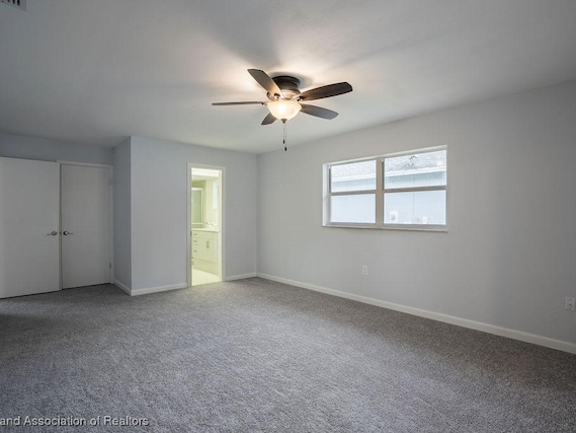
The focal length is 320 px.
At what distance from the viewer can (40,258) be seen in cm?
494

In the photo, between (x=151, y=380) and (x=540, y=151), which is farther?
(x=540, y=151)

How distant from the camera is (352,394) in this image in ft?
7.19

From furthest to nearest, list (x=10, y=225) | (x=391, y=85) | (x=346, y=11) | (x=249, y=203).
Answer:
1. (x=249, y=203)
2. (x=10, y=225)
3. (x=391, y=85)
4. (x=346, y=11)

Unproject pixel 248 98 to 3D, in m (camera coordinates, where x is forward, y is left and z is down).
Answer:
(3.35, 0.41, -1.21)

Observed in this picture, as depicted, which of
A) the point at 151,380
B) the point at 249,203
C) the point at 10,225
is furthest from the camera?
the point at 249,203

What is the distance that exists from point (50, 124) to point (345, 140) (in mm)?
3949

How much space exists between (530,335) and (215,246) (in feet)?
17.7

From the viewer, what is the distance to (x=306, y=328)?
137 inches

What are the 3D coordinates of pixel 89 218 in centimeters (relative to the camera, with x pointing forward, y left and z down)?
(547, 334, 4)

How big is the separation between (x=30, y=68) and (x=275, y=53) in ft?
6.47

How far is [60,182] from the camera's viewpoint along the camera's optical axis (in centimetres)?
516

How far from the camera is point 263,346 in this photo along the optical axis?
2992mm

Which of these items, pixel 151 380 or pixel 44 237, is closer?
pixel 151 380

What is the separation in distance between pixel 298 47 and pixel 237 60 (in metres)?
0.50

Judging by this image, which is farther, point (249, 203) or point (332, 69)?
point (249, 203)

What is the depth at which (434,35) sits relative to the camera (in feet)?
7.10

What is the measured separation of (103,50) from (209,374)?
2.50 metres

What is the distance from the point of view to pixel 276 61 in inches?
98.7

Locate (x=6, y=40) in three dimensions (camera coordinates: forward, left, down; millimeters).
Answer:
(2176, 1885, -1180)

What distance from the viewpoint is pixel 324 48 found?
232 cm

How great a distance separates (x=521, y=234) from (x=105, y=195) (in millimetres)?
5973

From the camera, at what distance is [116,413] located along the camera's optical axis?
6.47 ft
